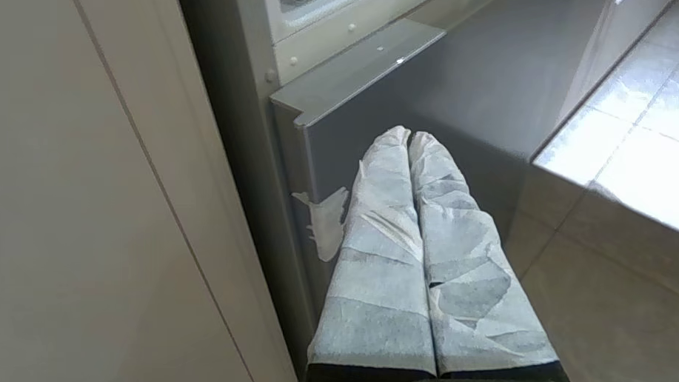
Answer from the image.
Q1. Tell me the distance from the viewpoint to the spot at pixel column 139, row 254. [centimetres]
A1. Roughly 45.7 cm.

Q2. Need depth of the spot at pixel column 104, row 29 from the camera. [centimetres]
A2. Estimated at 33.5 cm.

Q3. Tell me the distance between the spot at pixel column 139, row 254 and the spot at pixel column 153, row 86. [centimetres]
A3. Estimated: 16.3 cm.

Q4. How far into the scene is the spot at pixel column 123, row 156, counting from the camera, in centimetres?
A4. 39.4 cm from the camera.

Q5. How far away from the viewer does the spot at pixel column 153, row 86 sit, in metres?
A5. It's about 0.385 m away.

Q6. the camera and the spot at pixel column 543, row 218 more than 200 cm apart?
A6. no

